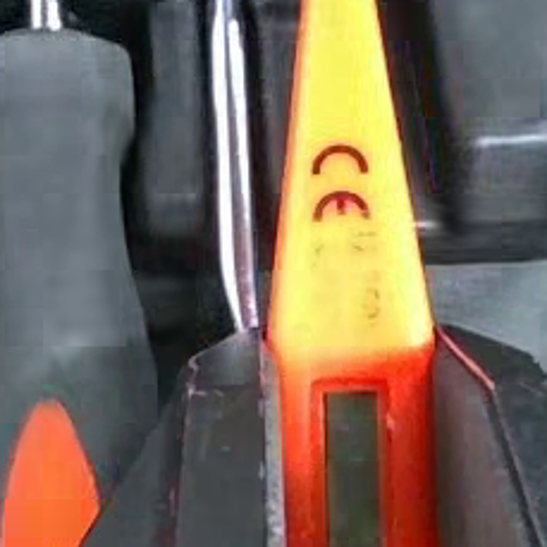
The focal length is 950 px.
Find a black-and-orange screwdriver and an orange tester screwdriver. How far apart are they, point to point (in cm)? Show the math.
Black-and-orange screwdriver: at (44, 455), depth ≈ 9.5 cm
Orange tester screwdriver: at (347, 335), depth ≈ 9.0 cm
Difference across the image ≈ 3.2 cm
Depth difference = 9.5 - 9.0 = 0.5 cm
Total distance = √(difference across the image² + depth difference²) = √(3.2² + 0.5²) = 3.2 cm
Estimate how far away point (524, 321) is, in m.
0.124
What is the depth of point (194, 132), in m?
0.114
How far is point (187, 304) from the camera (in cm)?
11.5
